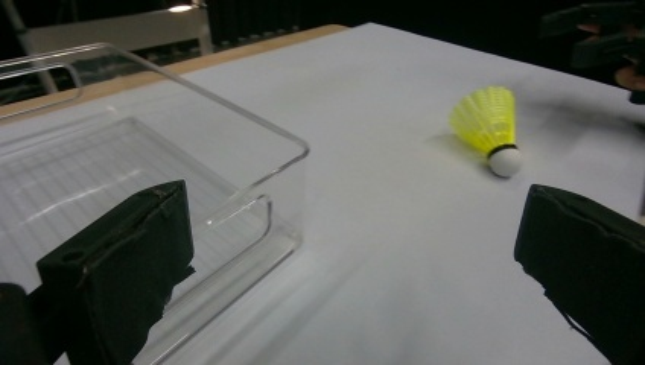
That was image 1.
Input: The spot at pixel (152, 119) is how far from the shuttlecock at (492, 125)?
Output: Approximately 0.321 m
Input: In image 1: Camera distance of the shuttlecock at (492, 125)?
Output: Approximately 0.307 m
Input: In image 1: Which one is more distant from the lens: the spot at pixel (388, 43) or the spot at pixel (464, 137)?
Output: The spot at pixel (388, 43)
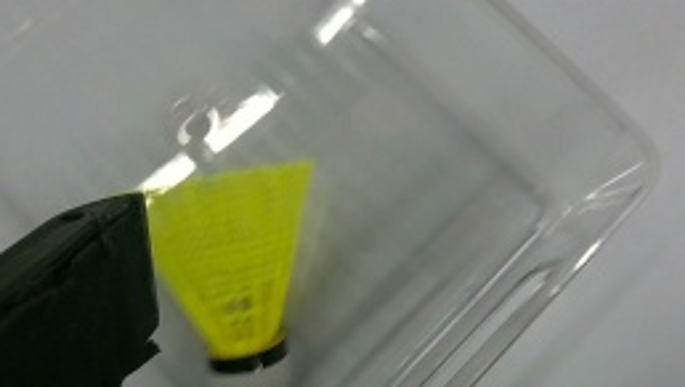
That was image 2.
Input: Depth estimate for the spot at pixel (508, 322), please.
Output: Approximately 0.212 m
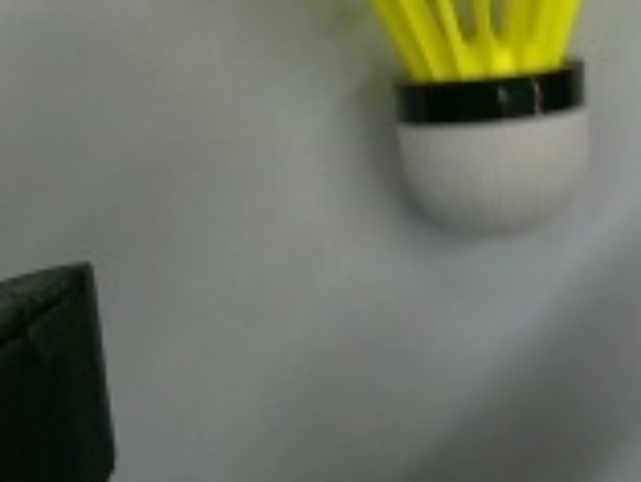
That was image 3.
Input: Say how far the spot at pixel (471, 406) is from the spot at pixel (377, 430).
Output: Approximately 0.016 m
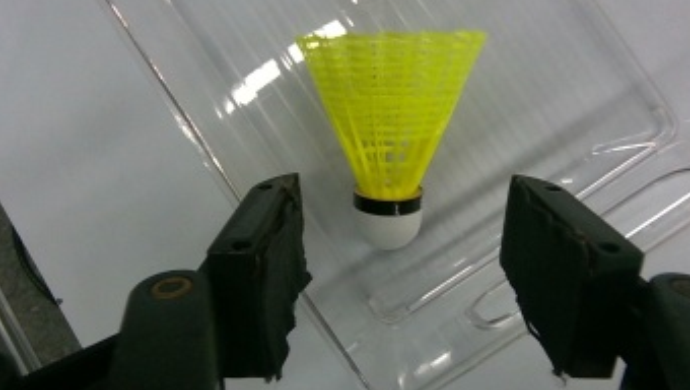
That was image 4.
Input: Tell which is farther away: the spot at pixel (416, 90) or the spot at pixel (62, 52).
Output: The spot at pixel (62, 52)
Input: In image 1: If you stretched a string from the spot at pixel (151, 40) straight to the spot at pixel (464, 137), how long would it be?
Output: Approximately 1.460 m
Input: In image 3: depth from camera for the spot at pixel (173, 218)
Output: Approximately 0.143 m
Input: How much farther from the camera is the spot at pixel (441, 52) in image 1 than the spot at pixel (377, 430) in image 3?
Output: 0.429 m
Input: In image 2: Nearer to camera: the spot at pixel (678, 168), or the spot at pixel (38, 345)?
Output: The spot at pixel (38, 345)
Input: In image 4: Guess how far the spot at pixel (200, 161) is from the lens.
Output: Approximately 0.199 m
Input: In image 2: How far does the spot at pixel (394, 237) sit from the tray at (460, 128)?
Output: Approximately 0.050 m
